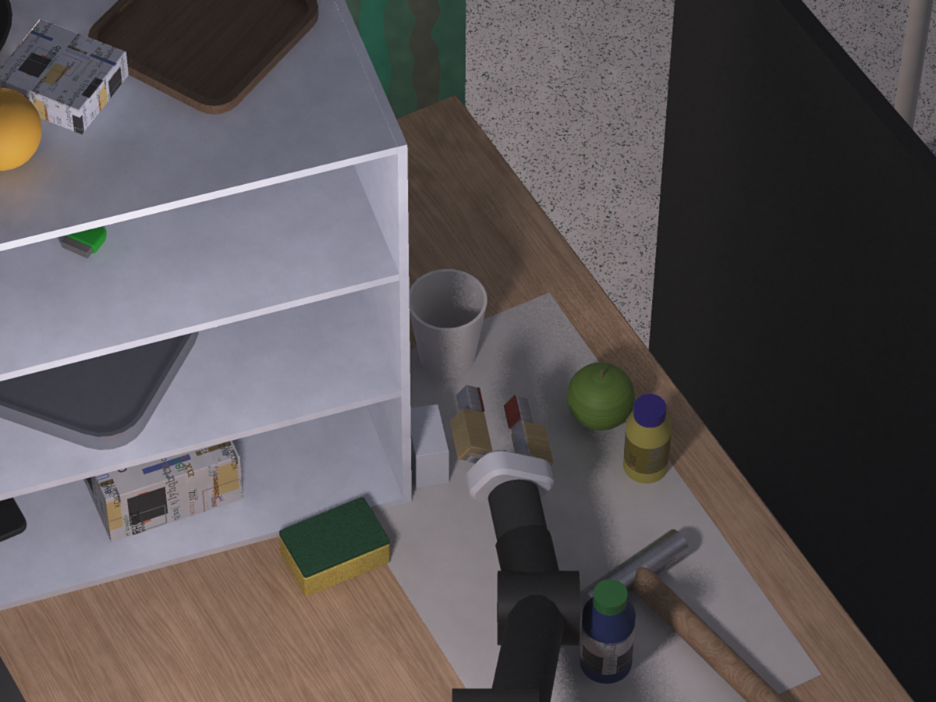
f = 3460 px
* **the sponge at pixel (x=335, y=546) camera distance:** 316 centimeters
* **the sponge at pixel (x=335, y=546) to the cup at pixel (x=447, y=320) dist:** 29 centimeters
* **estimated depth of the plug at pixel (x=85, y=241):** 298 centimeters
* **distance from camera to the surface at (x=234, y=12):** 294 centimeters
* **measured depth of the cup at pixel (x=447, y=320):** 334 centimeters
